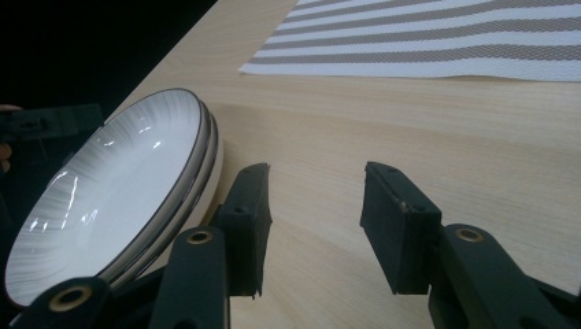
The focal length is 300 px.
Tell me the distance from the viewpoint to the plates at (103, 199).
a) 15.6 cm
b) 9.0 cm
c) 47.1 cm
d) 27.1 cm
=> d)
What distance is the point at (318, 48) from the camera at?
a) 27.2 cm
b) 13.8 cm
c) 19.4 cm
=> a)
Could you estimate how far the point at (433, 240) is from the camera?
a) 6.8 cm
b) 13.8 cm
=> a)
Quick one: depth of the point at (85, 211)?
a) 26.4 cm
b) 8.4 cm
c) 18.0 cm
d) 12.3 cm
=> a)
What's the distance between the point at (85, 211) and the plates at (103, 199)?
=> 1.7 cm
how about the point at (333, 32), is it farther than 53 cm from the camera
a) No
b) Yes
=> a)
